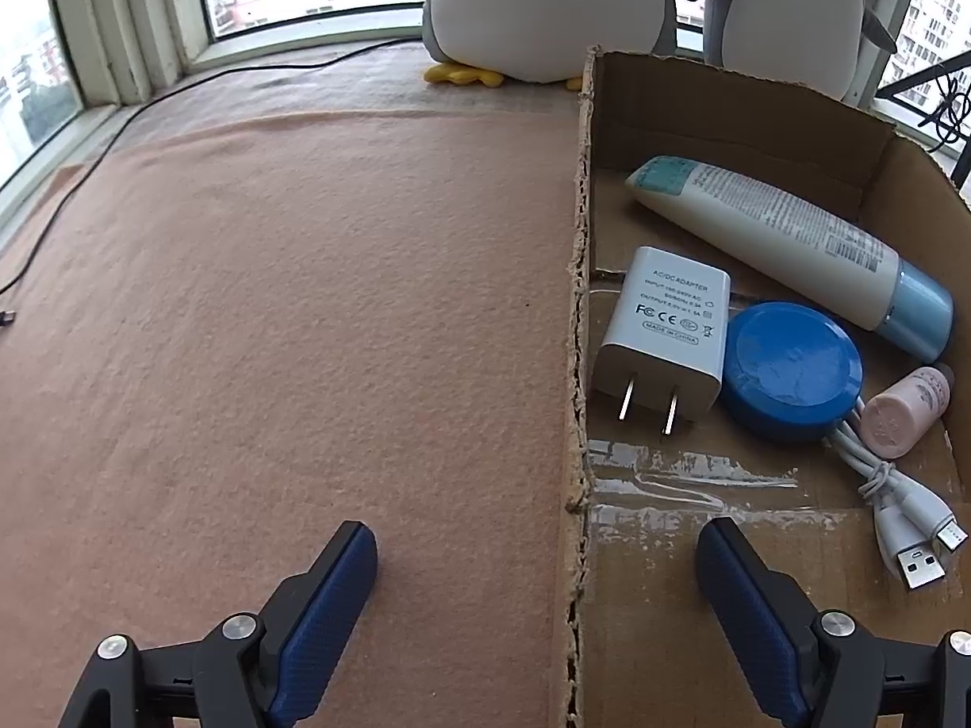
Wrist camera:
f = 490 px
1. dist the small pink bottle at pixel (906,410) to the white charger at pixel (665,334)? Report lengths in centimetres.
about 7.9 cm
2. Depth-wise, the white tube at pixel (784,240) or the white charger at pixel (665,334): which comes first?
the white charger
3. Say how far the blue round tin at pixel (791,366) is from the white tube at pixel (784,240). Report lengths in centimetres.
about 5.3 cm
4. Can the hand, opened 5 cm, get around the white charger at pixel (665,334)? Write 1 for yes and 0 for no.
1
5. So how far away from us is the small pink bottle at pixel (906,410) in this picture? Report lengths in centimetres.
about 11.3 cm
